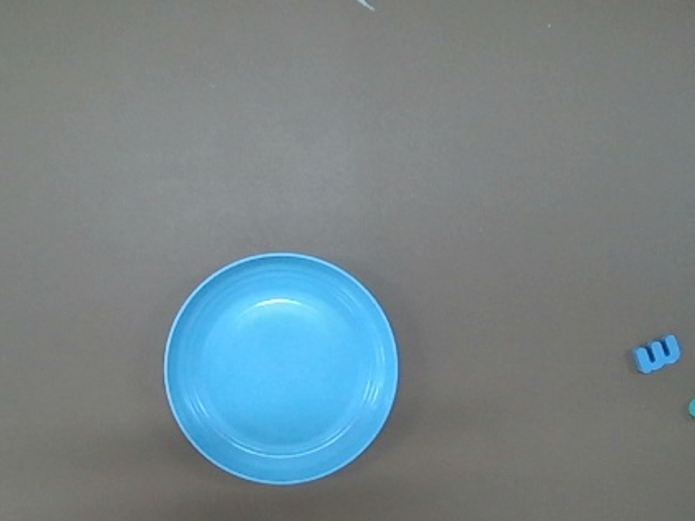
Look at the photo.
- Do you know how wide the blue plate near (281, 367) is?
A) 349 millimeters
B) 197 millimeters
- B
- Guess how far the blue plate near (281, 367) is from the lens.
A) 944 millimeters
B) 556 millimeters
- B
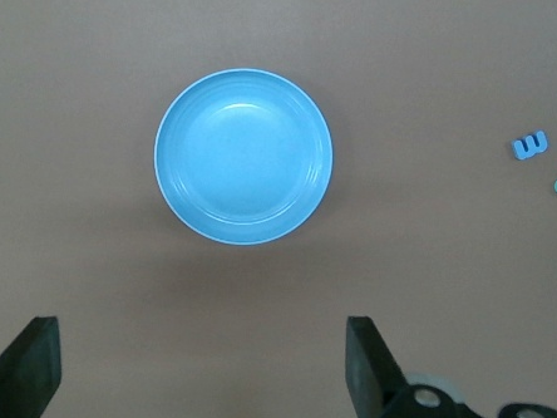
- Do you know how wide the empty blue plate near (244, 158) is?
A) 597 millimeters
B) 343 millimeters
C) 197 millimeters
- C
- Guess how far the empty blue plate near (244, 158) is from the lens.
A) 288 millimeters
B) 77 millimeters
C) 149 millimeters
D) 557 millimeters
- D
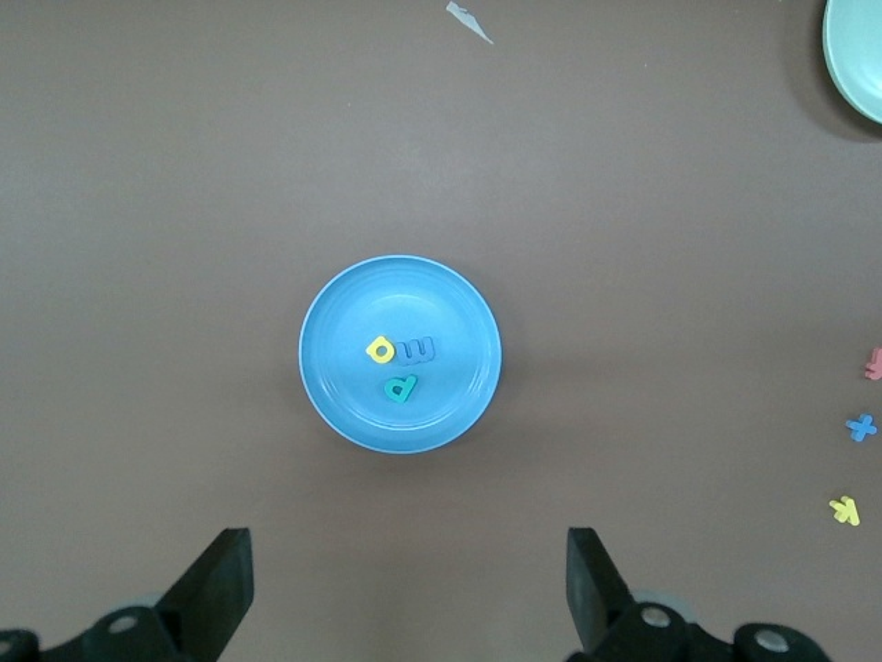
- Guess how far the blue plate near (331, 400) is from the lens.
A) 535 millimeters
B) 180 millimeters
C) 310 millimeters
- A
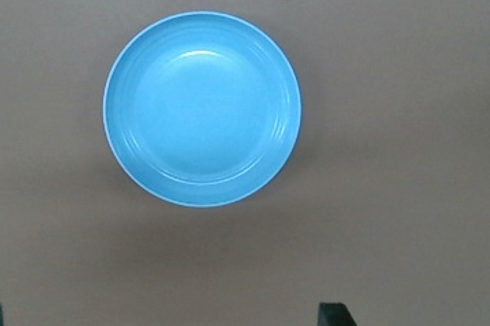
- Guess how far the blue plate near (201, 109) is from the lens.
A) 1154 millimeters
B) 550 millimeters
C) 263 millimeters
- B
